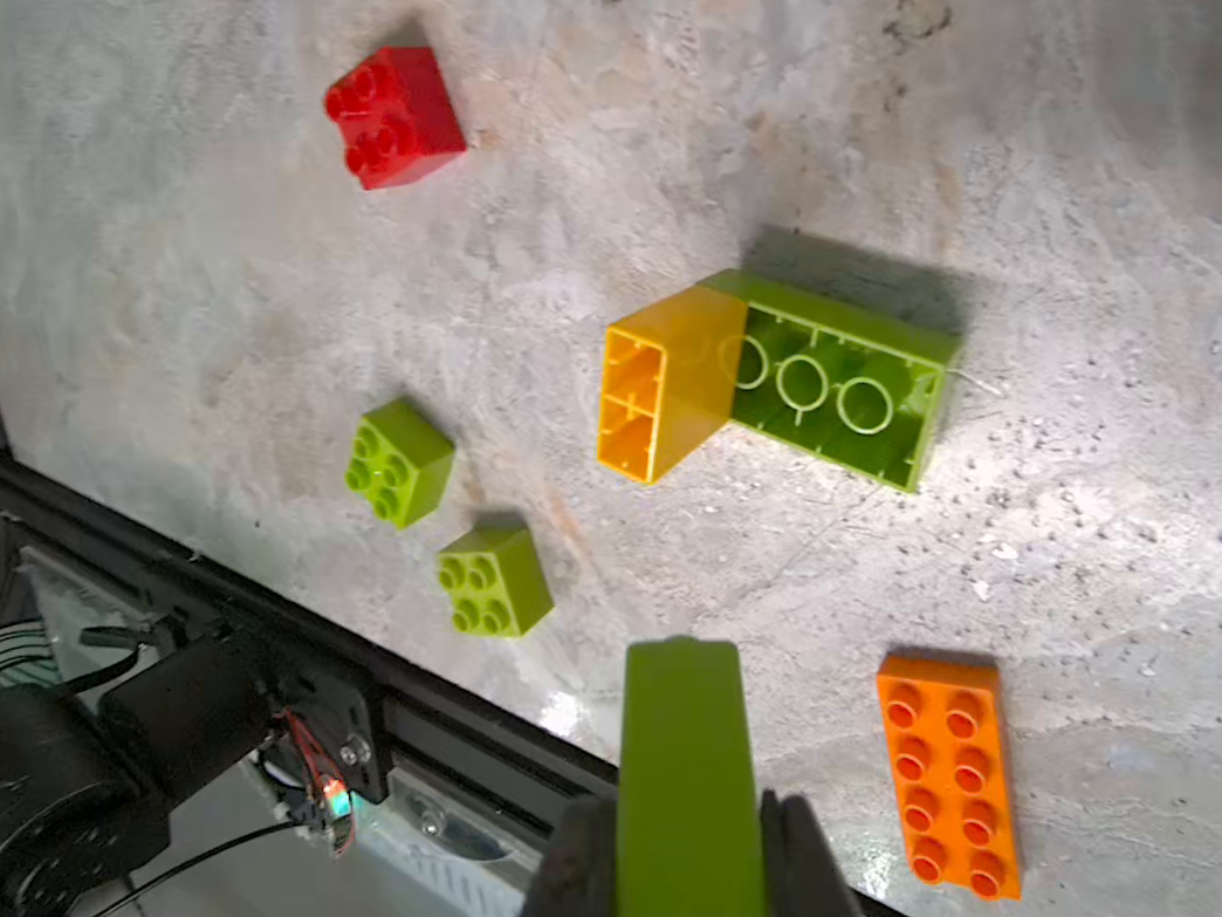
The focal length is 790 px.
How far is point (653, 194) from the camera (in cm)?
22.4
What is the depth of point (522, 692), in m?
0.324
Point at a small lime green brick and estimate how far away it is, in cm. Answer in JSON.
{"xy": [399, 459], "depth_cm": 28.8}
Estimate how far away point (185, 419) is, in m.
0.402
